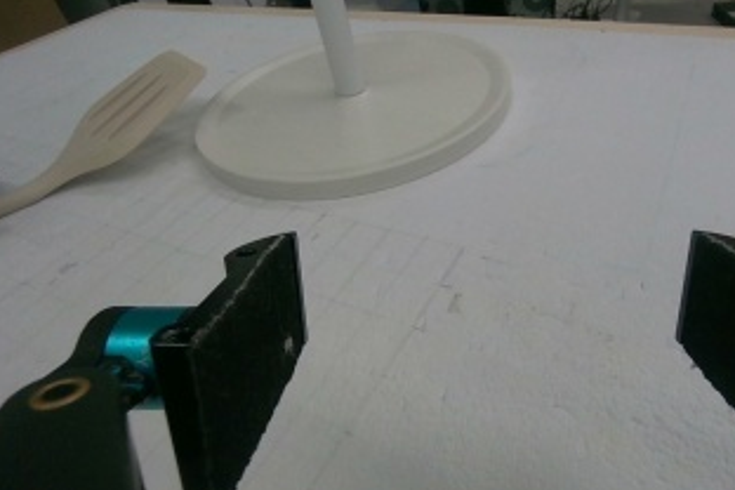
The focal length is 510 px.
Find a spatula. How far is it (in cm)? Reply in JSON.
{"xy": [128, 114], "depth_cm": 31.6}
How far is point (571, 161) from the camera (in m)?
0.270
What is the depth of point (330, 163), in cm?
27.7
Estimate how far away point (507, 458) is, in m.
0.157
